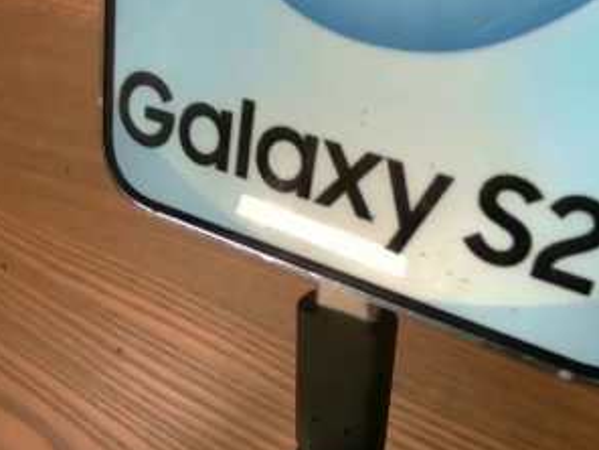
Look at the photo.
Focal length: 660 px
Q1. i need the depth for the charger connector at [345, 373]
(in centimetres)
A1. 7.9

Q2. What's the distance from my viewpoint to the surface at [158, 80]? (in centimetres)
A2. 7.2

Q3. Give an estimate of the distance between the charger connector at [345, 373] and the surface at [555, 242]. (in centimetres)
A3. 3.2

Q4. Estimate, in the real 3D scene, the distance from the surface at [490, 378] to the surface at [442, 217]. (in centimetres)
A4. 21.9

